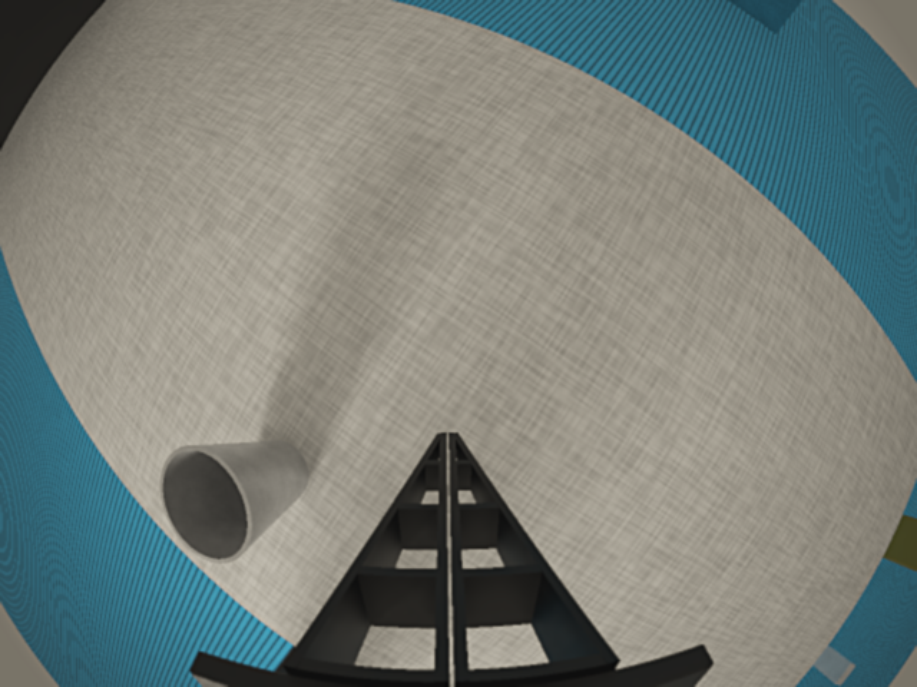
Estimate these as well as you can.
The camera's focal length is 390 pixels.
Quick one: fingertip distance to the cup in centimeters? Round it. -> 21 centimeters
How far should the hand move laterally to line up with the surface at [396, 256] in centimeters? Round it. -> Left by 4 centimeters
How much further along its pointing direction must the tool tip go to reach the level of the surface at [221, 110] in centimeters? Round it. -> 25 centimeters
Teleop check — nudging the hand 24 centimeters forward, would it still be short of the surface at [396, 256]? -> No
which way in the cam pic up or down so the jaws face the surface at [396, 256] -> Up
